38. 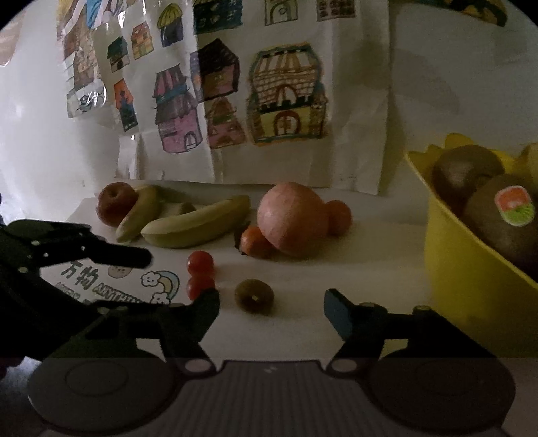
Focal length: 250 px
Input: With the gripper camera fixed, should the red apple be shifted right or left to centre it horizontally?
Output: right
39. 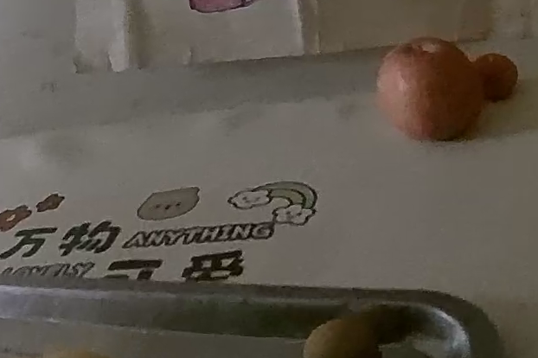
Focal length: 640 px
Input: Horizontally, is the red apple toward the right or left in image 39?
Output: right
